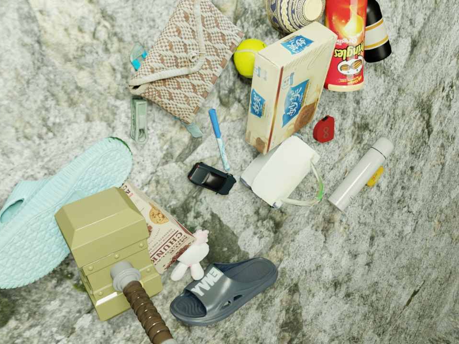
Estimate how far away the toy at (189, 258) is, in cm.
90.8
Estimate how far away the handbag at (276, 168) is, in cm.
87.3
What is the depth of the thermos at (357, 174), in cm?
115.1
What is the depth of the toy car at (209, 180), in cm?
84.9
